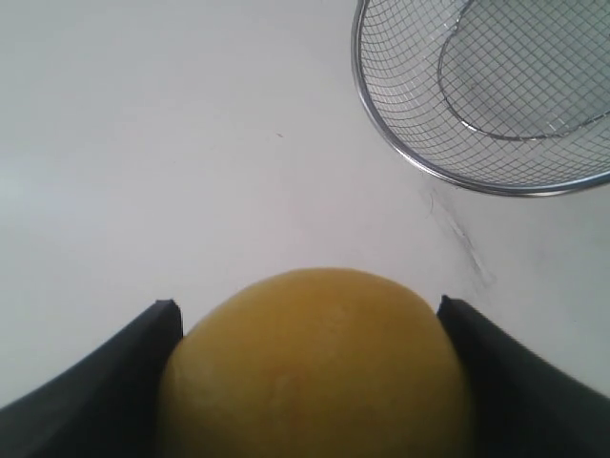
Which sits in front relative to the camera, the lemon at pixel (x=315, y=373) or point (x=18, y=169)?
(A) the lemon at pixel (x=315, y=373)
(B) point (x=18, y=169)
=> A
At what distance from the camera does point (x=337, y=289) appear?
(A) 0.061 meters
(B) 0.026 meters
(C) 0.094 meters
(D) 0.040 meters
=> C
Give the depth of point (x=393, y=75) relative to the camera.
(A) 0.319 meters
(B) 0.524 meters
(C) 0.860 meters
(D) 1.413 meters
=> A
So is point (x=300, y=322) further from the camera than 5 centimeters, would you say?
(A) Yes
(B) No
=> A
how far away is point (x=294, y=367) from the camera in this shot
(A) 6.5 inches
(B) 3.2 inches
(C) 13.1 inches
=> B
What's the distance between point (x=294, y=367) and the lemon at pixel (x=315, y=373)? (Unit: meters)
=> 0.004 meters
